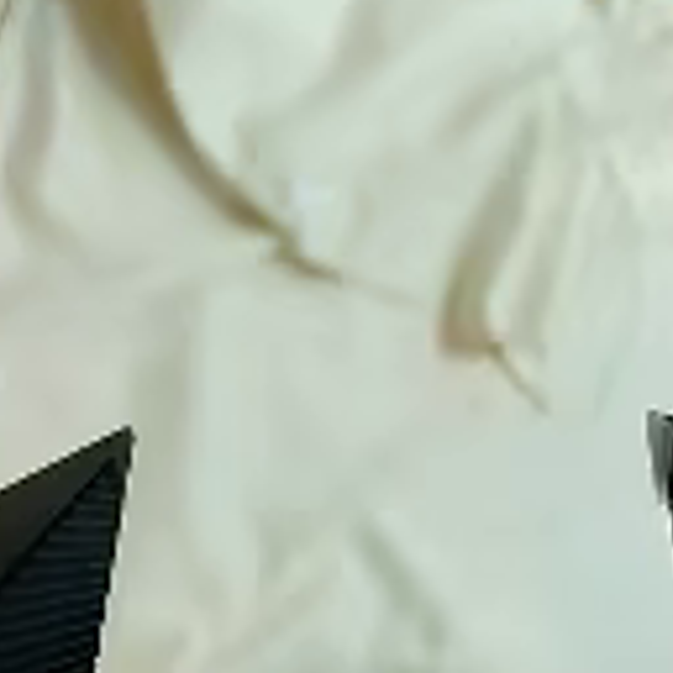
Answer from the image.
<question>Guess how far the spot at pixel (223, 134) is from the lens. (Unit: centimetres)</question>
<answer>38.3 cm</answer>
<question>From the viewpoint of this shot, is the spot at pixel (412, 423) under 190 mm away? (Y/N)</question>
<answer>N</answer>
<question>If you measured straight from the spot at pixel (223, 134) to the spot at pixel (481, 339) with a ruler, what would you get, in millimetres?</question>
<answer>142 mm</answer>
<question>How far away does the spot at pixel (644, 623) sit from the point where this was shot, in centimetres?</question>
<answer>57.6 cm</answer>
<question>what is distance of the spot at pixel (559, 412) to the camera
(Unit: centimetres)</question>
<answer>51.3 cm</answer>
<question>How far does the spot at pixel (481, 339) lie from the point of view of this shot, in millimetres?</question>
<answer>474 mm</answer>
